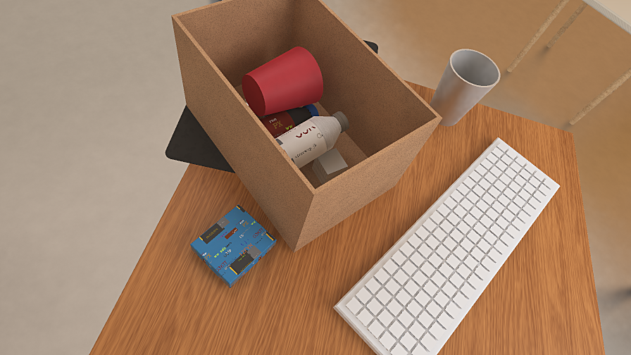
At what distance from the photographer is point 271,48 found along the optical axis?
25.40 inches

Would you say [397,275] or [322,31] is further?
[322,31]

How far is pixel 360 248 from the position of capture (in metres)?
0.554

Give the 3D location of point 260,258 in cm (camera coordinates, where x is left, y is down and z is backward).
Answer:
(7.4, 10.9, -51.8)

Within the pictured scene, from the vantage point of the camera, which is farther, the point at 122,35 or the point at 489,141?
the point at 122,35

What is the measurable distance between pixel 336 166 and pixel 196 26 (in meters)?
0.271

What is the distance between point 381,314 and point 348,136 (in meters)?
0.289

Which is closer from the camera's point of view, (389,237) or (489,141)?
(389,237)

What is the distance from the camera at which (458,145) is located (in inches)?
27.03

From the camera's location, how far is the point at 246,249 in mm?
503

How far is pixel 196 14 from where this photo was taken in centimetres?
50.1

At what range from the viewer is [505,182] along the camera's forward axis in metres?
0.640

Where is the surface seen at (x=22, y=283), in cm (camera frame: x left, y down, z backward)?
(81.6, 29.5, -107.9)

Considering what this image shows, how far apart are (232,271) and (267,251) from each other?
0.194 ft

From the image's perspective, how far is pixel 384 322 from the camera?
1.606 feet

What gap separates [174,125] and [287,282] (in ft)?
3.576

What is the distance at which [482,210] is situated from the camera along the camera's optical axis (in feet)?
1.977
